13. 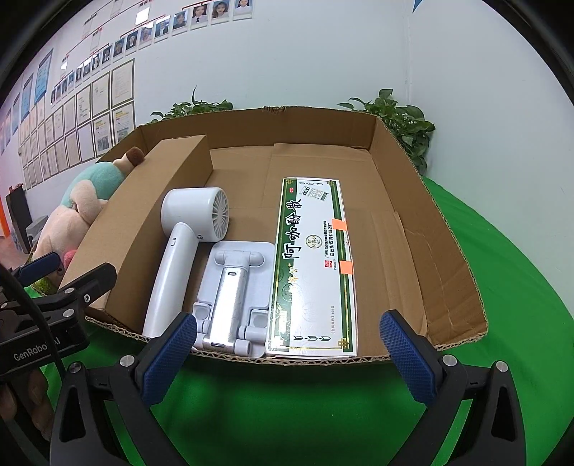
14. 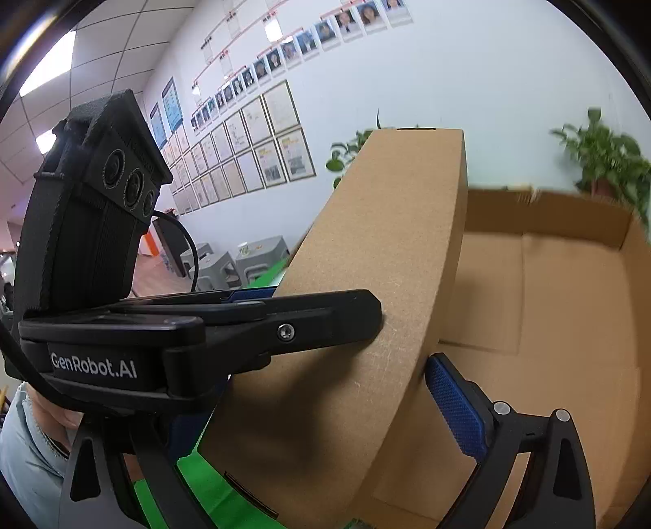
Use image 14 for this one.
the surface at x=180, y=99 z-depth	176.5 cm
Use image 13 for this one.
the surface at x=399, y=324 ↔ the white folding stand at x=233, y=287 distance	12.9 cm
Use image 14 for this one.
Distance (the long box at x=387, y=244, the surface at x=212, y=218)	277.5 cm
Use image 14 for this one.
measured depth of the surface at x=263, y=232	205.3 cm
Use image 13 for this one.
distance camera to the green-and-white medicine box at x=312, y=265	16.9 cm
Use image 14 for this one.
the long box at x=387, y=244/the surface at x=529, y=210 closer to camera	the long box at x=387, y=244
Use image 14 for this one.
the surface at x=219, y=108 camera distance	156.3 cm
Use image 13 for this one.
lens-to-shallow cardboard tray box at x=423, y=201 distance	19.1 cm
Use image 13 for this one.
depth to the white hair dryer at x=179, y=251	17.8 cm
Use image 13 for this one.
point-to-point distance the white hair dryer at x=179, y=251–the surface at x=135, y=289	5.3 cm
